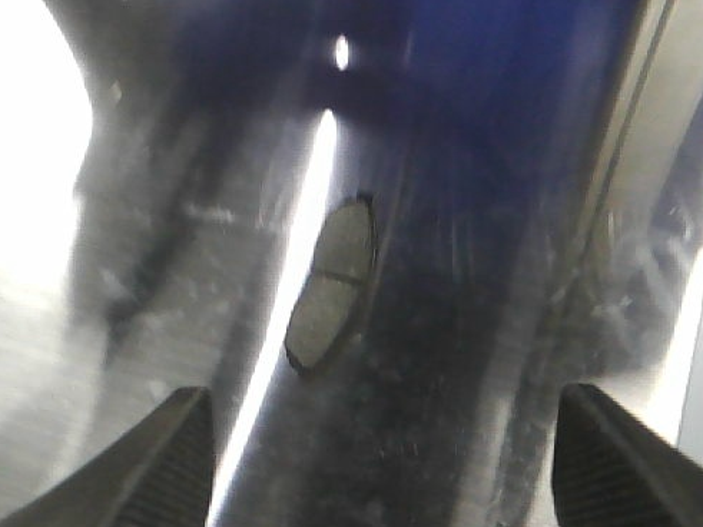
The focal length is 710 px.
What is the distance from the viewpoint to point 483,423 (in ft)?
1.223

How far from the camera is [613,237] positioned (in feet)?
1.277

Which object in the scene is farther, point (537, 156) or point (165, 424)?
point (537, 156)

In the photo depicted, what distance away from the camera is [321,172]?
1.413ft

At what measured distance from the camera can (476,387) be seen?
1.241 ft

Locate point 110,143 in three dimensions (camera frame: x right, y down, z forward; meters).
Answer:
(-0.112, -0.056, 0.336)

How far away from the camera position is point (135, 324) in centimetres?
42.3

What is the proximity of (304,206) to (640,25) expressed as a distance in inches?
9.18

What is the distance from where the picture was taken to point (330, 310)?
0.394m

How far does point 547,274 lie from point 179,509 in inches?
12.36

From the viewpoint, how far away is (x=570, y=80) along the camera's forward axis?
1.384 feet

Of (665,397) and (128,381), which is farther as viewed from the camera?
(128,381)

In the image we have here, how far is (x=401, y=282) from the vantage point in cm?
40.0

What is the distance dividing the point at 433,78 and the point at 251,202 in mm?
177

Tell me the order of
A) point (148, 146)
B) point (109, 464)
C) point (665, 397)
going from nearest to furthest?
point (109, 464) → point (148, 146) → point (665, 397)

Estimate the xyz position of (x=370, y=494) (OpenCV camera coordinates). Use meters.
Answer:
(0.010, 0.121, 0.373)

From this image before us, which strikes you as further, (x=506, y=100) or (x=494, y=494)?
(x=506, y=100)

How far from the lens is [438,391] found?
0.381 meters

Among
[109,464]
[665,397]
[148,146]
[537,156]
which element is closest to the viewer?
[109,464]

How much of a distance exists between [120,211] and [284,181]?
5.10 inches

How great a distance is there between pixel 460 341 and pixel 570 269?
0.073 metres

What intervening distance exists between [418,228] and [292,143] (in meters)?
0.097

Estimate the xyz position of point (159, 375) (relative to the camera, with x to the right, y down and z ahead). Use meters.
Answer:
(-0.109, 0.064, 0.411)
